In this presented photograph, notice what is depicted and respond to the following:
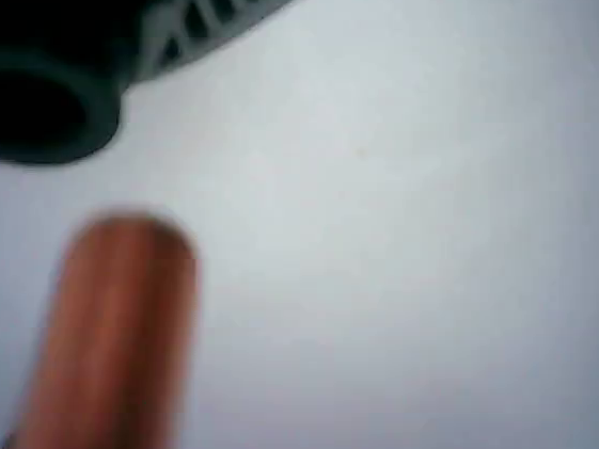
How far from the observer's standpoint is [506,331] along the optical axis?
19.5 centimetres

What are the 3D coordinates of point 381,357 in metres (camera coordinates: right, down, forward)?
(0.033, 0.053, 0.192)

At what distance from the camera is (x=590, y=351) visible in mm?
191

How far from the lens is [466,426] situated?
0.590 feet

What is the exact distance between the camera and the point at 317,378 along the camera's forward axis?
188mm

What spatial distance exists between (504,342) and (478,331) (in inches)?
0.41

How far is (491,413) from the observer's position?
0.181m

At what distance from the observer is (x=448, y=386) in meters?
0.186

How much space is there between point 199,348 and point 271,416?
0.039m

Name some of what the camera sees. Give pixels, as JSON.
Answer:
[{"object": "black sleeve", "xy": [32, 109]}]

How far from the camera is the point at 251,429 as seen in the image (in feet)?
0.586

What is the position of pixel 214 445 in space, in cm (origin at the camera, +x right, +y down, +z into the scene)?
(-3.1, 8.1, 17.6)

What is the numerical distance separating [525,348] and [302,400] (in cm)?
9.0

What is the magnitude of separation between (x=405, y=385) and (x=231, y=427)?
6.8 cm

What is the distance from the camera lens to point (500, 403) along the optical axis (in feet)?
0.600
